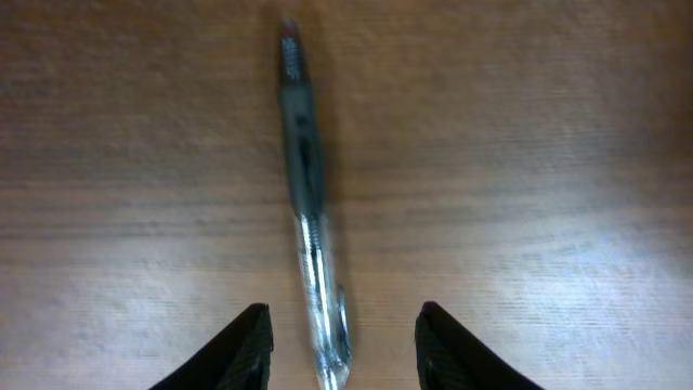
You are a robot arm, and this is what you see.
how much left or right till im lined up with the dark grey pen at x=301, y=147
[metres] Leave out the unit. Positive means right. Answer: -0.014
If we only count the gripper's forward direction, how far is the dark grey pen from the fingertips in metres? Leave out the unit. Answer: 0.034
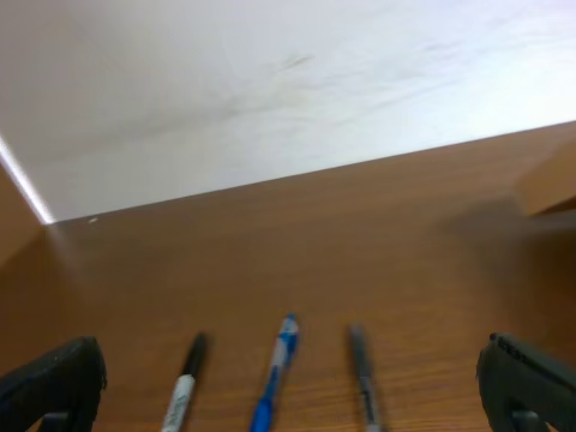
how much left or right till im lined up with the black marker at x=185, y=382
[metres] Leave out the unit. Use signs: + is right. Answer: -0.090
If we only count the gripper's forward direction, how far is the dark grey pen at x=364, y=376 from the fingertips in metres? Leave out the unit. Answer: 0.132
